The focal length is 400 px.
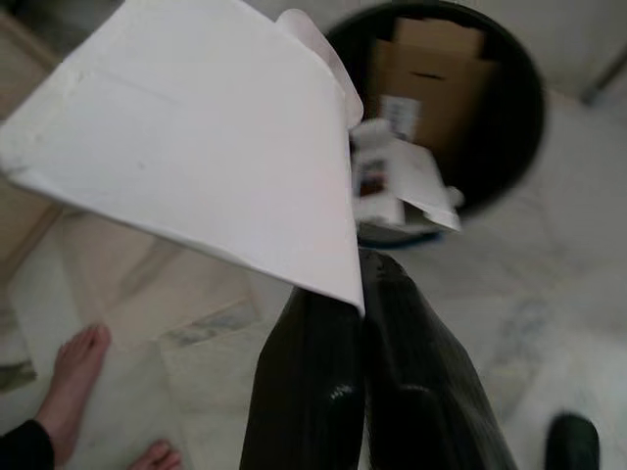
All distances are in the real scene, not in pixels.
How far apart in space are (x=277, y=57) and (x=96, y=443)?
843 millimetres

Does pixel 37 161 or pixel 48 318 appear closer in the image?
pixel 37 161

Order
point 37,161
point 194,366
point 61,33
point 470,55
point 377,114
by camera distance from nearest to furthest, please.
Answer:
point 37,161 < point 470,55 < point 377,114 < point 194,366 < point 61,33

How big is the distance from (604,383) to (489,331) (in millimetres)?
192

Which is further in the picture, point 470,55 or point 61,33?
point 61,33

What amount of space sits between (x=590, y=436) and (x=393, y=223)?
0.51 meters

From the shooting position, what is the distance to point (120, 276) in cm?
79.9

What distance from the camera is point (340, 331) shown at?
0.200 feet

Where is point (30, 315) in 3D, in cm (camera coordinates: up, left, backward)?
(-17.3, 58.0, -81.2)

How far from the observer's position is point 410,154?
1.781 feet

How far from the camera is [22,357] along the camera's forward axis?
2.586 feet

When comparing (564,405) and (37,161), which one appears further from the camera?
(564,405)

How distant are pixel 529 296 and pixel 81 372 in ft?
2.69

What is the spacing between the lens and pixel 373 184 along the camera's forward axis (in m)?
0.49

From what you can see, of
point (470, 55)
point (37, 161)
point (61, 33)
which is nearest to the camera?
point (37, 161)

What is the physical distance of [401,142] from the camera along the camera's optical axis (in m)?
0.58

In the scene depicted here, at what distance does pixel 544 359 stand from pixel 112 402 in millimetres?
768

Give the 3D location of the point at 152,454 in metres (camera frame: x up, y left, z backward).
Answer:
(-0.385, 0.277, -0.679)

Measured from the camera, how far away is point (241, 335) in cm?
71.6

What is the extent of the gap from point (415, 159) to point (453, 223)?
152mm

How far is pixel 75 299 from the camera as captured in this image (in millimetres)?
807

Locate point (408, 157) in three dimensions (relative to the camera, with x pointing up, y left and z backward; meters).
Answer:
(0.100, -0.125, -0.526)

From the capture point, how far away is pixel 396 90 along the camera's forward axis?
0.55 m
